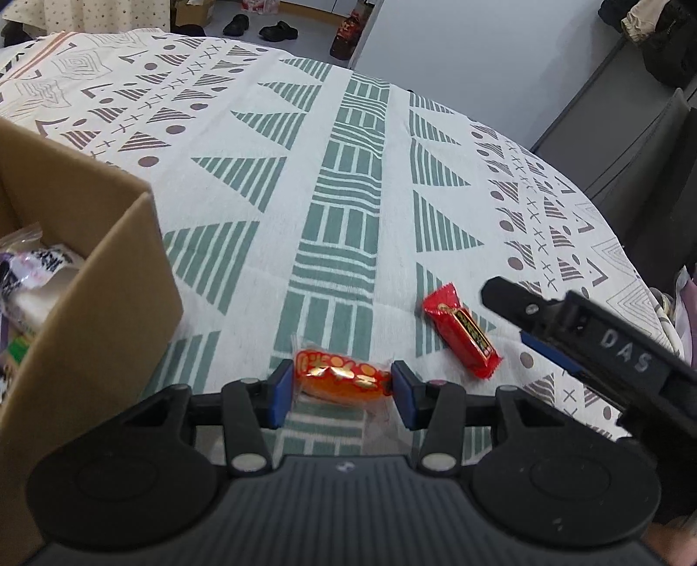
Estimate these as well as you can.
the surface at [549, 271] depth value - 29.1 cm
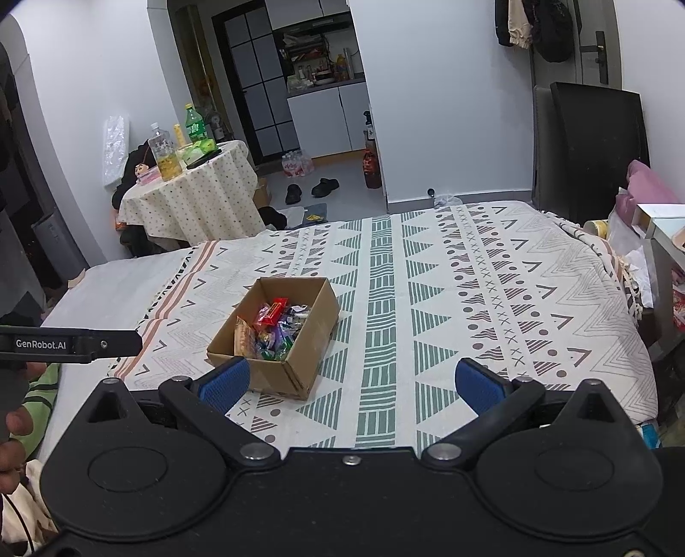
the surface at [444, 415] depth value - 40.9 cm
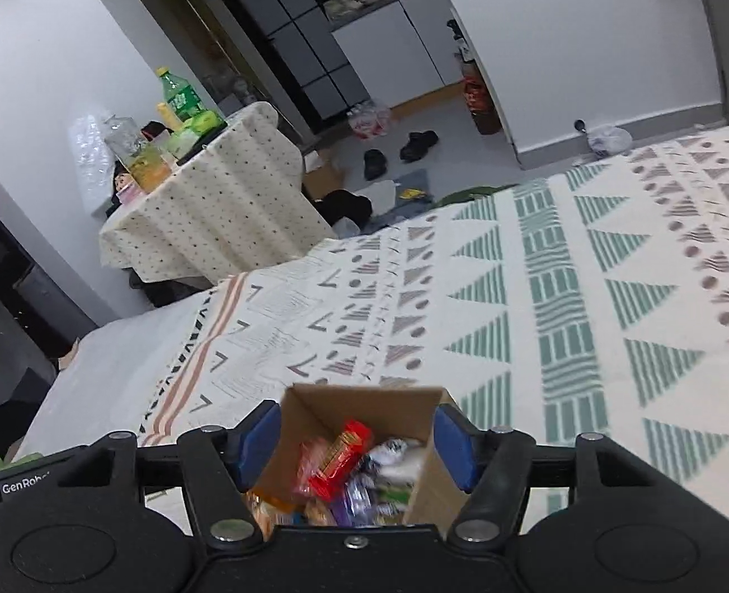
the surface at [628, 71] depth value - 109.5 cm
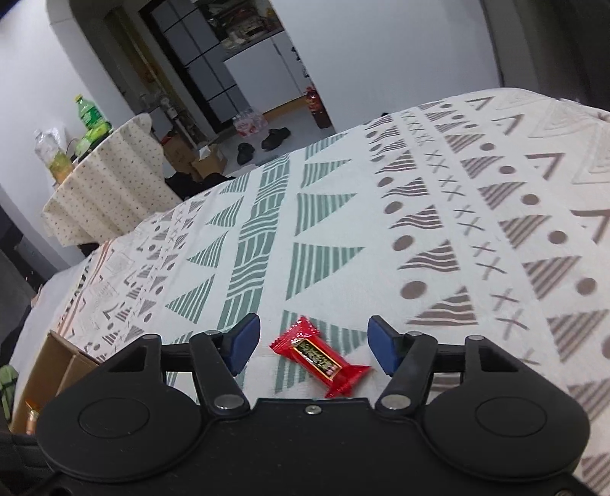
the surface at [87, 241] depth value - 78.0 cm
